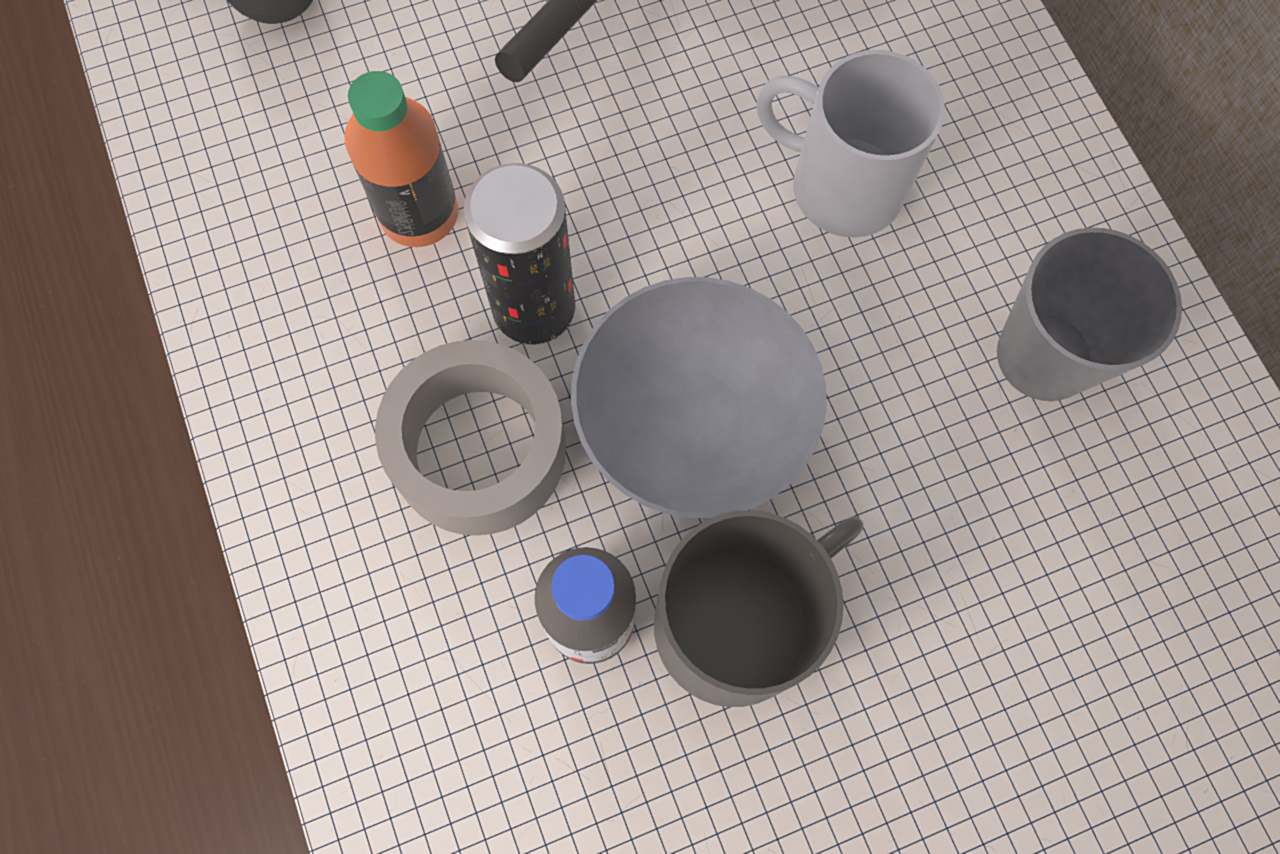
What distance is the cup @ (1088, 314) from the camera at?
A: 0.344 metres
B: 0.673 metres
Answer: B: 0.673 metres
depth of the bottle @ (586, 604)
A: 2.498 metres
B: 1.138 metres
C: 5.481 metres
D: 0.519 metres
Answer: D: 0.519 metres
Depth estimate for the spot at (756, 625), please.
A: 0.965 metres
B: 1.483 metres
C: 0.628 metres
D: 2.278 metres
Answer: C: 0.628 metres
Now determine: the spot at (567, 589) or the spot at (701, 443), which is farther from the camera?
A: the spot at (701, 443)
B: the spot at (567, 589)
Answer: A: the spot at (701, 443)
How far do you reckon the mug @ (749, 606) is from the bottle @ (586, 604)?
A: 0.268 metres
B: 0.079 metres
C: 0.043 metres
D: 0.145 metres
Answer: D: 0.145 metres
